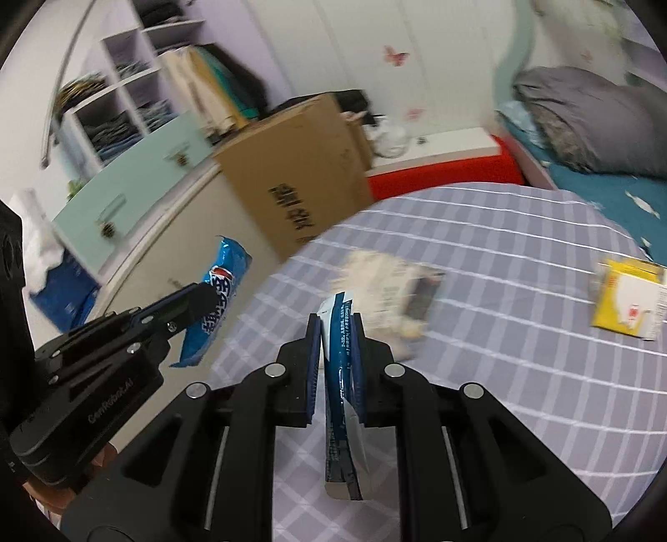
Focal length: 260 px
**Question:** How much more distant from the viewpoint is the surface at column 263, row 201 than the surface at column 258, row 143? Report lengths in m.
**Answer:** 0.201 m

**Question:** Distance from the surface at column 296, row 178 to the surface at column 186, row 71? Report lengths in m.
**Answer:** 0.765 m

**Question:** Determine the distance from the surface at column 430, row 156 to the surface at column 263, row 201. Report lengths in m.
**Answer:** 0.793 m

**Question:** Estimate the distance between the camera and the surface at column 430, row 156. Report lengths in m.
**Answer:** 1.100 m

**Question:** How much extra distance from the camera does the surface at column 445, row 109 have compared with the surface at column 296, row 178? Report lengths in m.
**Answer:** 0.261 m

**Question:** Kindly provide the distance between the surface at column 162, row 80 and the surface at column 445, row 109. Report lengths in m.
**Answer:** 1.444 m

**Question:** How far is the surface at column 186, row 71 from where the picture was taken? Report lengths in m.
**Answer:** 0.780 m

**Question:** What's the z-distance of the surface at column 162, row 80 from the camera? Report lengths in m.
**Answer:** 0.753 m

